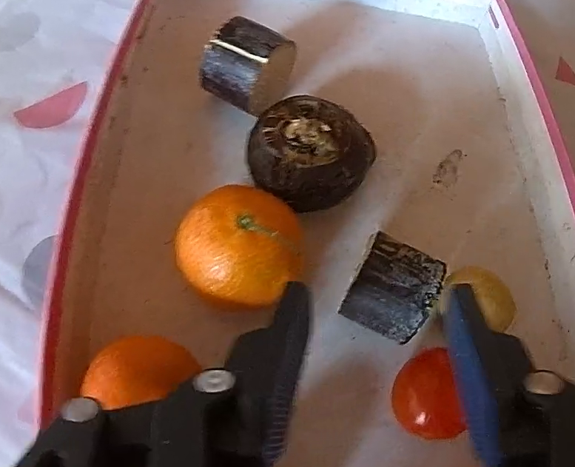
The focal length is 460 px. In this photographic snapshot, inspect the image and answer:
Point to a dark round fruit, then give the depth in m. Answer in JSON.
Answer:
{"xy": [311, 152], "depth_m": 0.159}

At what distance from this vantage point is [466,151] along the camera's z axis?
199 mm

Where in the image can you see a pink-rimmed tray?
(565, 149)

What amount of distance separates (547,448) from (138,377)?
0.097m

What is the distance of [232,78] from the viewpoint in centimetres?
16.9

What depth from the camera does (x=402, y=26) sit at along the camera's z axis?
0.229m

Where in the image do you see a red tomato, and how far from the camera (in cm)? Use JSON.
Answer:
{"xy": [428, 397], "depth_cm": 12.9}

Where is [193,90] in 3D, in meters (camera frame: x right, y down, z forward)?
(-0.044, -0.062, 0.195)

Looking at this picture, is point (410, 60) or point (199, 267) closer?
point (199, 267)

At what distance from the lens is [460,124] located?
8.06 inches

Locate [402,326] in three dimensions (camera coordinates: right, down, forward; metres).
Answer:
(0.036, 0.031, 0.141)

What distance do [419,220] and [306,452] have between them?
0.335ft

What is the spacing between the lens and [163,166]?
0.587ft

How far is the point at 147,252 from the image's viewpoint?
0.164 m

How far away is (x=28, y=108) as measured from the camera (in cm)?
18.8

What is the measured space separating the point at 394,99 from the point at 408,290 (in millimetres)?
112

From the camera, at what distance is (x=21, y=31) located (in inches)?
8.18

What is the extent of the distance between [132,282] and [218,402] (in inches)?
3.70

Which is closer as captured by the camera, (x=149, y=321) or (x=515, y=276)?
(x=149, y=321)

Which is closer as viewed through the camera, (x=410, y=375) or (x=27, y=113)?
(x=410, y=375)
